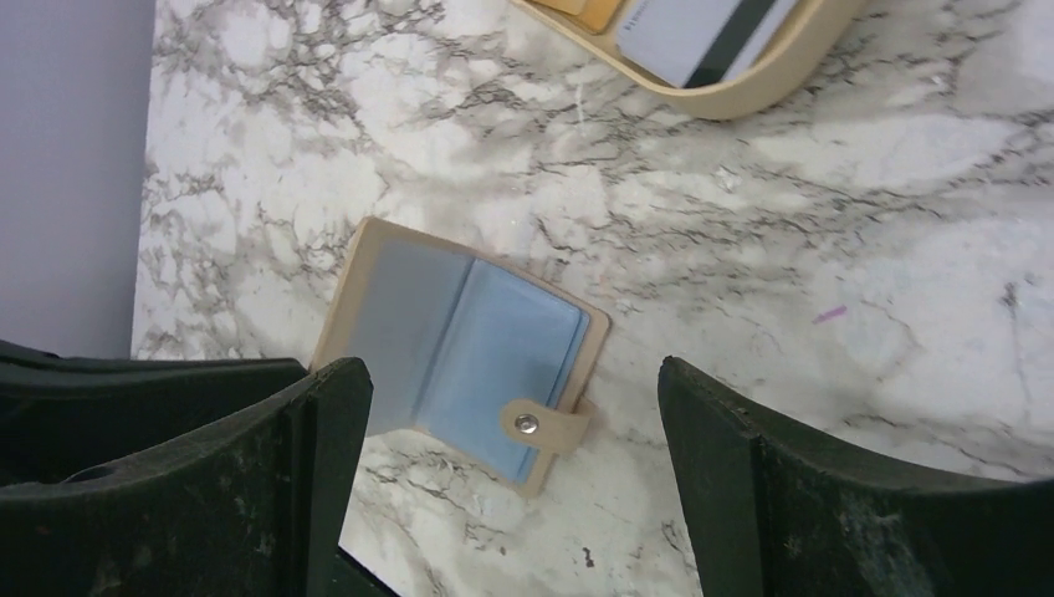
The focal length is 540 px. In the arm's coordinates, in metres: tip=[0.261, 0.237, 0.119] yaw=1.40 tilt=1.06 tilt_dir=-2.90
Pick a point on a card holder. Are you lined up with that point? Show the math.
Card holder: pixel (477, 342)
Going straight down, the gripper lands at: (662, 354)
Error right in the image ≈ -0.096 m
Error up in the image ≈ 0.006 m
Image right, in the arm's axes = (cos(yaw), sin(yaw)) = (cos(1.40), sin(1.40)) = (0.170, 0.985)
Image up, in the arm's axes = (-sin(yaw), cos(yaw)) = (-0.985, 0.170)
Move = error right × image right + error up × image up = -0.096 × (0.170, 0.985) + 0.006 × (-0.985, 0.170) = (-0.022, -0.094) m
Target = tip + move = (0.261, 0.237) + (-0.022, -0.094) = (0.239, 0.143) m
Length of the move = √((-0.022)² + (-0.094)²) = 0.097 m
Lined up (within 0.02 m)? 0.097 ≥ 0.02, so no
